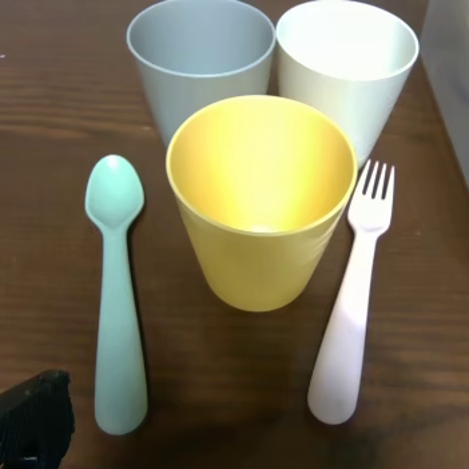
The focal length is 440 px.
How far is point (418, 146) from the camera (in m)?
0.304
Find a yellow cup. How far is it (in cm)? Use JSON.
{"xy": [259, 155], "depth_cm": 20.8}
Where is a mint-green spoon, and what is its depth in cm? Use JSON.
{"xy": [114, 189], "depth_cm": 25.0}
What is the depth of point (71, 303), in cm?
22.0
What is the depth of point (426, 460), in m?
0.187
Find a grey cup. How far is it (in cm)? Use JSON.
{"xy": [199, 40], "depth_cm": 25.1}
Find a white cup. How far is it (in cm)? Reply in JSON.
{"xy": [348, 46], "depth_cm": 25.8}
